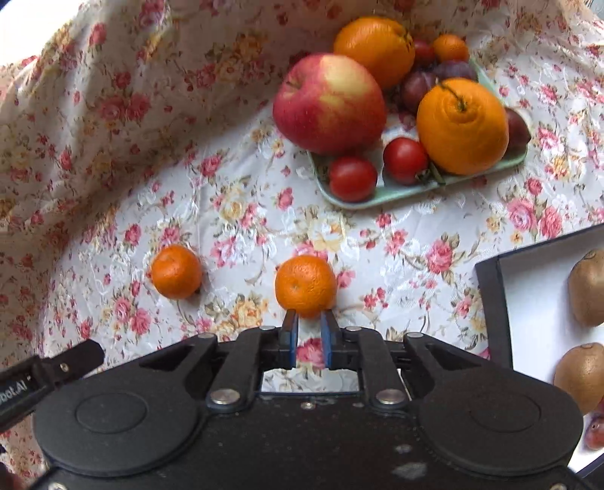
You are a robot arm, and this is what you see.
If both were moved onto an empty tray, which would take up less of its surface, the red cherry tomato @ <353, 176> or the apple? the red cherry tomato
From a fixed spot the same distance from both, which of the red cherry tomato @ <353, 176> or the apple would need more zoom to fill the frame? the red cherry tomato
